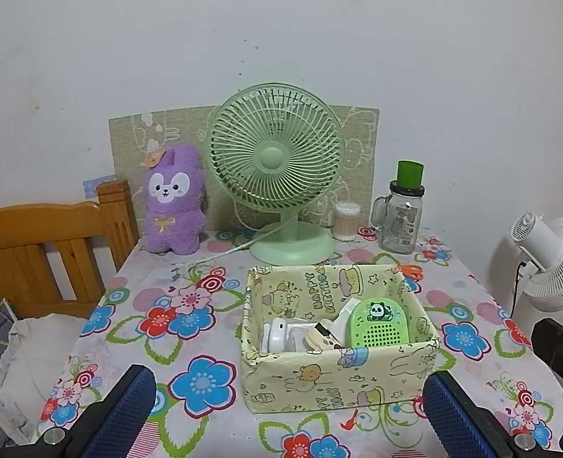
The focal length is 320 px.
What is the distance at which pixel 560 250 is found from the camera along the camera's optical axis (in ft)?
2.015

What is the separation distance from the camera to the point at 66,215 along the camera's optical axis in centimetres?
64.8

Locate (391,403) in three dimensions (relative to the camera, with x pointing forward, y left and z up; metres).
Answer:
(0.312, -0.127, -0.194)

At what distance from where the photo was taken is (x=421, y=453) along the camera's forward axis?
24.7 cm

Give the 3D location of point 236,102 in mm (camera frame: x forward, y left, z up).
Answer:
(454, 66, 191)

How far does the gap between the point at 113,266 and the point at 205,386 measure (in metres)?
0.535

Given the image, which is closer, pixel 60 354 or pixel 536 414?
pixel 536 414

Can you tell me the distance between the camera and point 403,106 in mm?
658

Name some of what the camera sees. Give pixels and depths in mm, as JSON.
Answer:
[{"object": "case", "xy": [376, 327], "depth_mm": 327}, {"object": "fan", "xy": [276, 161], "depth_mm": 469}, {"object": "box", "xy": [336, 382], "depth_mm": 278}]

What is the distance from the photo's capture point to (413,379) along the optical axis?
28.8cm

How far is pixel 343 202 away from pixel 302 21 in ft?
1.330

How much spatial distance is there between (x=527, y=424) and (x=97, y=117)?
0.930 m

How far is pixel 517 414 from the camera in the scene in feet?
0.873

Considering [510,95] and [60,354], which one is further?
[510,95]

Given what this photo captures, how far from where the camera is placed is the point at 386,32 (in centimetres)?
58.5

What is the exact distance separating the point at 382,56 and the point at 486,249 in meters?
0.624

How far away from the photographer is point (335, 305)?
417 millimetres

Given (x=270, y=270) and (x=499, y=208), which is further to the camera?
(x=499, y=208)
